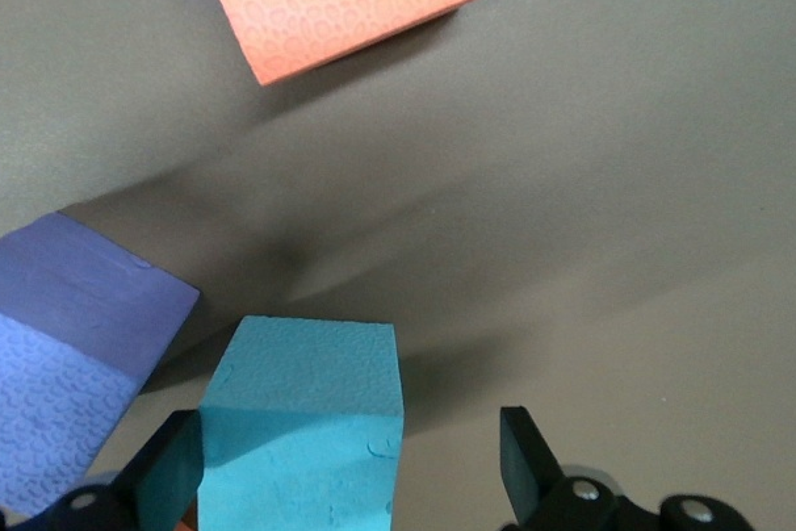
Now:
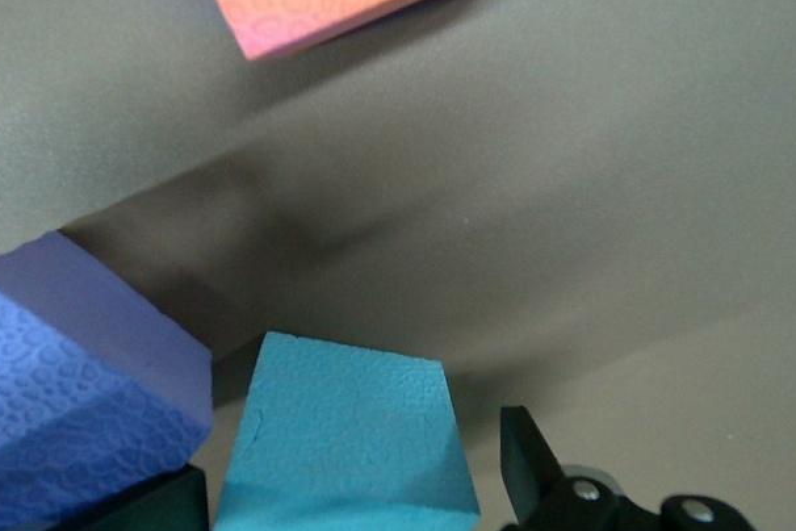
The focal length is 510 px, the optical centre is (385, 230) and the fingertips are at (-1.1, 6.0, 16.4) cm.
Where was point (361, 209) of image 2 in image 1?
[346, 203]
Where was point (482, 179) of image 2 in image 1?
[446, 177]
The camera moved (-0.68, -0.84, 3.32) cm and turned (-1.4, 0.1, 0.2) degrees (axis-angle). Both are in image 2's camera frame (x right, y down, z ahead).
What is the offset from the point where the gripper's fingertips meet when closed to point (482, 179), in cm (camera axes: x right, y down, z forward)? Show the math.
In image 1: (446, 177)
Lens distortion: small
Corrected for the turn = (446, 177) rotated by (1.4, -0.1, -0.2) degrees = (445, 164)
Shift in x = 445 - 482 = -37 px
Pixels from centre = 445 - 385 = 60 px
Depth = (focal length * move right - pixels from centre * move ahead) / shift = (510 * (-0.68) - 60 * 3.32) / (-37) = (-346.8 - 199.2) / (-37) = -546 / (-37) = 14.8 cm
Right of the camera = (x - centre x) * depth / focal length = (482 - 385) * 14.8 / 510 = 2.8 cm
Down from the camera = (y - centre y) * depth / focal length = (179 - 230) * 14.8 / 510 = -1.5 cm
From the fingertips = (right, down, depth) - fingertips = (2.8, -1.5, 14.8) - (-1.1, 6.0, 16.4) = (3.9, -7.5, -1.6) cm
Between the fingers? no
